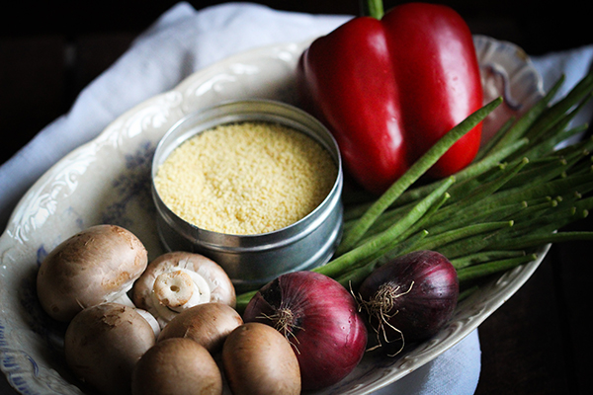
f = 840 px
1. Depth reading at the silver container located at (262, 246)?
Looking through the camera, the silver container located at (262, 246) is about 422 millimetres away.
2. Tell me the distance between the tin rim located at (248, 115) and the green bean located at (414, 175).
The straight-line distance between the tin rim located at (248, 115) and the green bean located at (414, 175) is 107 millimetres.
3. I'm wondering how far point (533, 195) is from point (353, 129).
Point (533, 195) lies at a distance from point (353, 129) of about 104 millimetres.
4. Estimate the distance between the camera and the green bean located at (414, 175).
The camera sees the green bean located at (414, 175) at a depth of 461 millimetres.
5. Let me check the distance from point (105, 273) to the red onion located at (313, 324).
The distance of point (105, 273) from the red onion located at (313, 324) is about 100 millimetres.
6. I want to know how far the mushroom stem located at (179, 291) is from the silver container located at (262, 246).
The distance from the mushroom stem located at (179, 291) to the silver container located at (262, 246) is 49 millimetres.
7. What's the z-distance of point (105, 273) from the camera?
Point (105, 273) lies at roughly 393 millimetres from the camera.
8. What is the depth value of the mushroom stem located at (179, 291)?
From where the picture was taken, the mushroom stem located at (179, 291) is about 400 millimetres away.
